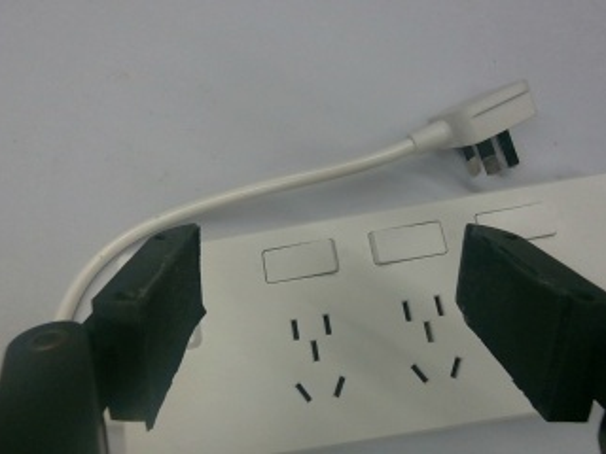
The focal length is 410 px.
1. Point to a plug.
column 483, row 129
